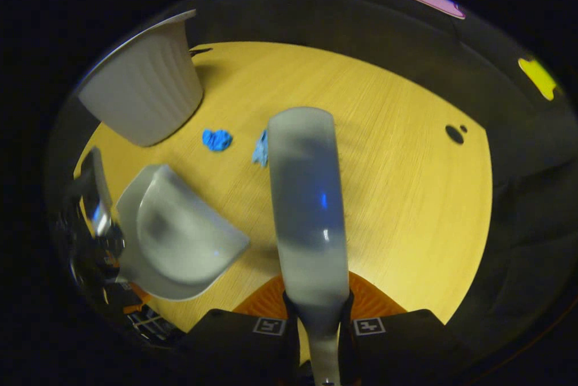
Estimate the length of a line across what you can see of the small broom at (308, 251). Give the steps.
True size ≈ 3.5 cm
Opposite edges: (278, 254), (346, 248)
Size in the image = √((346 − 278)² + (254 − 248)²) = 68 px
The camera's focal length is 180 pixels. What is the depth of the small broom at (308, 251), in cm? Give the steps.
Depth = focal length × true size / size in the image = 180 × 3.5 / 68 = 9.3 cm
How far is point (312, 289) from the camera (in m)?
0.085
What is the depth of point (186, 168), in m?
0.201
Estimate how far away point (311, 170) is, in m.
0.086
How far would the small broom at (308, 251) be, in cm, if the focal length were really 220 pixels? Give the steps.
Depth = focal length × true size / size in the image = 220 × 3.5 / 68 = 11.3 cm
